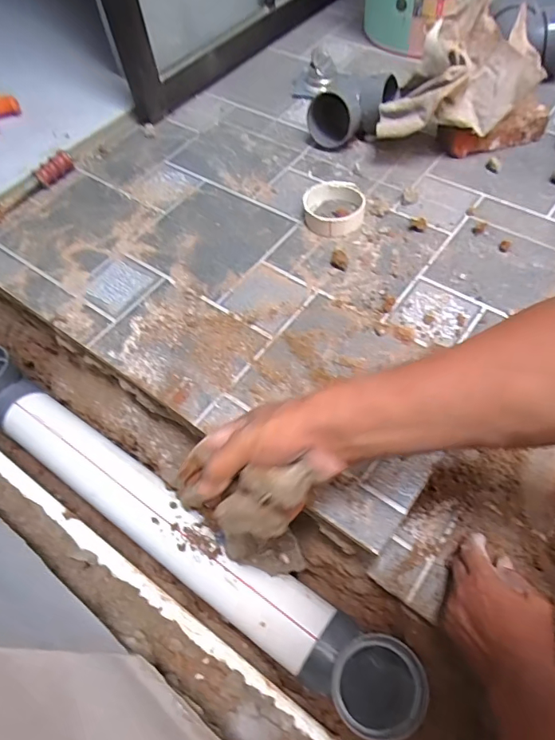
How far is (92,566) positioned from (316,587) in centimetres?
27.8

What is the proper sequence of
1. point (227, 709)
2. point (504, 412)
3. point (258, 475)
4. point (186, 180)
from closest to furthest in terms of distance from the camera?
point (504, 412), point (258, 475), point (227, 709), point (186, 180)

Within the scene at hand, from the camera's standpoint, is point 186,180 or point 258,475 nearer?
point 258,475

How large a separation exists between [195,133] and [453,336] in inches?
23.99

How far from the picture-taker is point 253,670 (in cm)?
48.9

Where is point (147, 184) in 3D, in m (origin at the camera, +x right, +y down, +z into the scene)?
(-0.219, -0.309, 0.805)

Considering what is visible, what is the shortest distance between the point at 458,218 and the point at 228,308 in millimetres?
369

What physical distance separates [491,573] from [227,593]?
29.8 centimetres

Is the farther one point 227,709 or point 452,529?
point 452,529

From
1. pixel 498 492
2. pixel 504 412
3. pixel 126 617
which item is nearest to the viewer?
pixel 504 412

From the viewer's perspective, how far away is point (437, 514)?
0.54 meters

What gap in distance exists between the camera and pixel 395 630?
0.54m

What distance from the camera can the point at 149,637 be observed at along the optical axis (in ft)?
1.55

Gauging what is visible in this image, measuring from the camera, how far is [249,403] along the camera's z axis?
1.817 feet

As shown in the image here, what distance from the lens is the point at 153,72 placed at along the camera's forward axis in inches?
33.12

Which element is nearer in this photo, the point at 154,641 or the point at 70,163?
the point at 154,641

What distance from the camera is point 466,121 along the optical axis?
715 millimetres

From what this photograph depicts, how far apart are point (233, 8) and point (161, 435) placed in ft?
2.94

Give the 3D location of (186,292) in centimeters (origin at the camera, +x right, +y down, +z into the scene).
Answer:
(-12.9, -10.8, 66.2)

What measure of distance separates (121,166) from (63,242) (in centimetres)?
19.5

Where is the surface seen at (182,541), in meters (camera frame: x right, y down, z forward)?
(-0.121, 0.220, 0.569)

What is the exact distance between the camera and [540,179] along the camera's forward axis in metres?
0.75

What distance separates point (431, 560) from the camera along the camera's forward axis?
510mm
